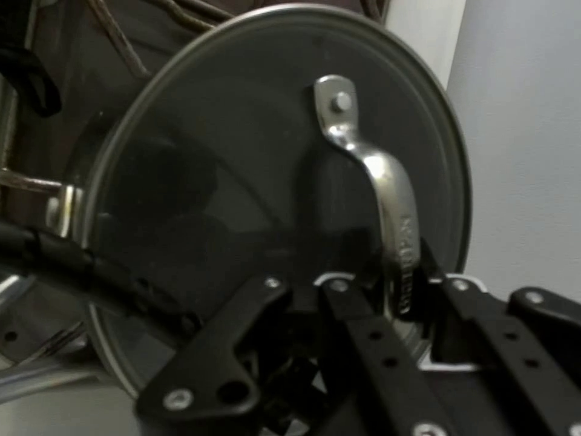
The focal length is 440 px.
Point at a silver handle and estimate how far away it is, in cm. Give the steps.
Location: (334, 88)
Edge pixels: (333, 75), (412, 272)
Size in pixels = √((412 − 333)² + (272 − 75)²) = 212 px
Physical size ≈ 7.1 cm
Depth = focal length × physical size ÷ size in pixels = 440 × 7.1 ÷ 212 = 14.7 cm
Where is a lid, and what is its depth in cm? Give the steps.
Location: (227, 198)
Edge pixels: (84, 196), (455, 119)
Size in pixels = √((455 − 84)² + (196 − 119)²) = 379 px
Physical size ≈ 14.3 cm
Depth = focal length × physical size ÷ size in pixels = 440 × 14.3 ÷ 379 = 16.6 cm
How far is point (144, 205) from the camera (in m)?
0.14
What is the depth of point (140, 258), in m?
0.15
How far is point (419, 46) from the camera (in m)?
0.35
